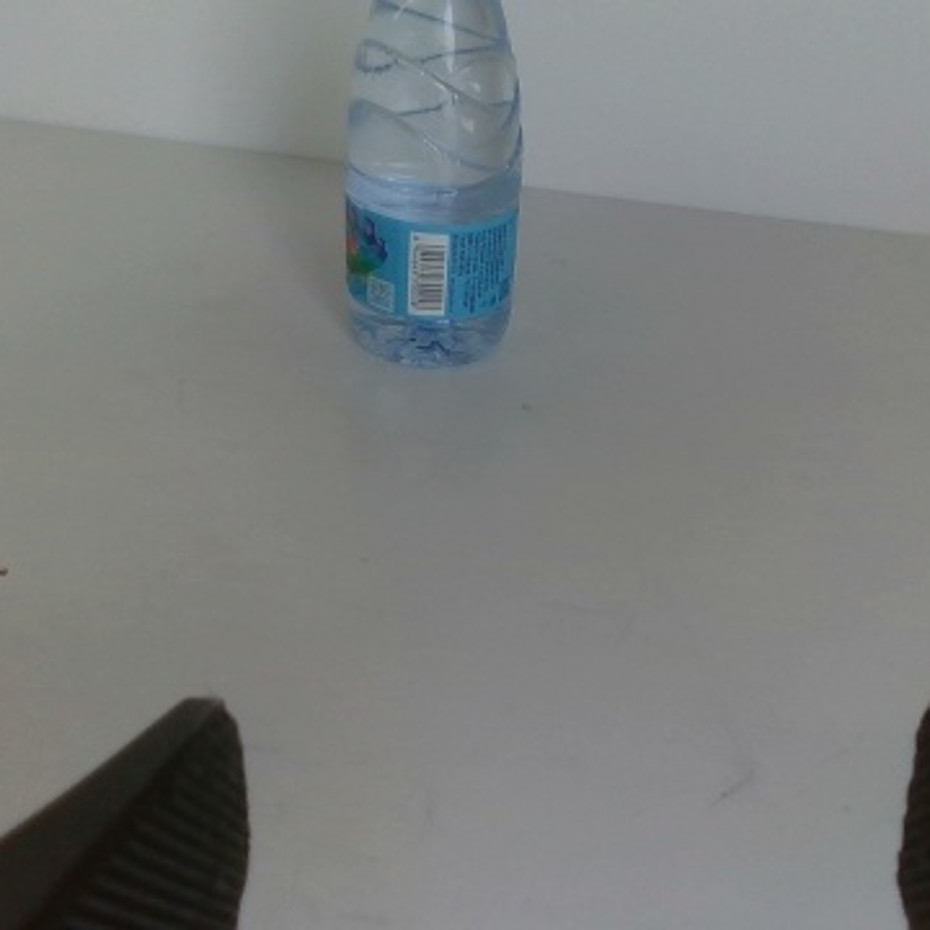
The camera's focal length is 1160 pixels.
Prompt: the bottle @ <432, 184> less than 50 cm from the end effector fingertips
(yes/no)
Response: Yes.

